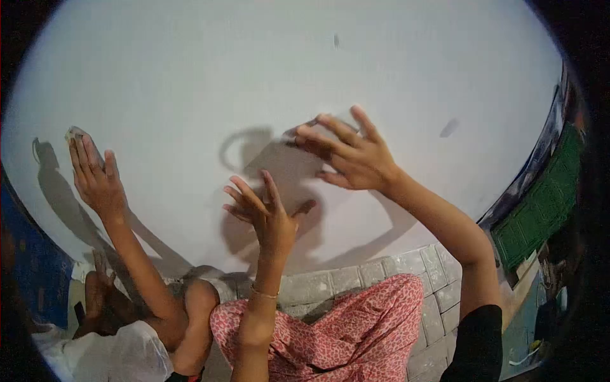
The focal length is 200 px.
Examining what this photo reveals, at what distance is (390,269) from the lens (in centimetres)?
66.5

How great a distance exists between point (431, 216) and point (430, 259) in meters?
0.653

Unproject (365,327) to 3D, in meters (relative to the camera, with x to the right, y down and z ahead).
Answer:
(0.196, 0.370, 0.418)

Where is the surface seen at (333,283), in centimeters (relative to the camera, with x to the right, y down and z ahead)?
(13.8, 31.8, 62.9)

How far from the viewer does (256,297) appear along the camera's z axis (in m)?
0.313

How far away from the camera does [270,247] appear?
12.78 inches

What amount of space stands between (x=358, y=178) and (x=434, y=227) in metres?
0.154

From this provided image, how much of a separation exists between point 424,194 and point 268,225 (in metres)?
0.259

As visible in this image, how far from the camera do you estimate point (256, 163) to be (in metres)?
0.270

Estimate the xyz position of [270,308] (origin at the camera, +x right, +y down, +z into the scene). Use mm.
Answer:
(-43, 215, 316)

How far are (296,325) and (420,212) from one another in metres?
0.393

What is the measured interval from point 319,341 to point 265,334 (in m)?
0.188

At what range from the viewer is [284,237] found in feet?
1.067

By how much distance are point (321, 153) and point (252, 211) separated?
15.0cm

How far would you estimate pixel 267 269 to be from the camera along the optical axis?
0.323 m

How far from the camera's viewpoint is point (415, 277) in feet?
1.516

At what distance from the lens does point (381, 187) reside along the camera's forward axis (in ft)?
0.906

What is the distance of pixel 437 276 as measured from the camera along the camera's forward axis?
0.650 metres
